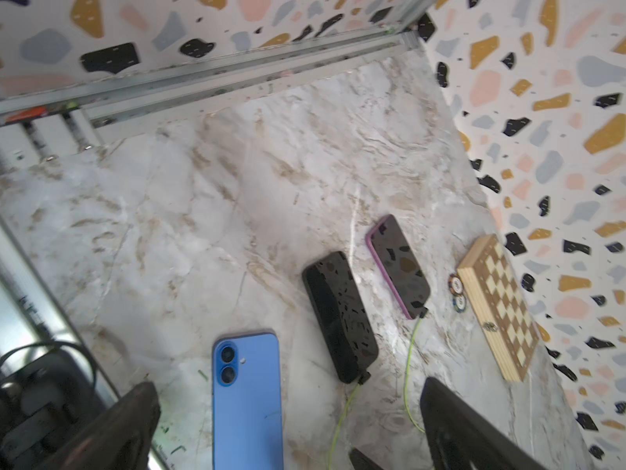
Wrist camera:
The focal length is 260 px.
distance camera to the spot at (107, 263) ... 21.0 centimetres
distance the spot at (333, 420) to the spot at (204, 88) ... 39.8 centimetres
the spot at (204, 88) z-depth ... 30.6 centimetres
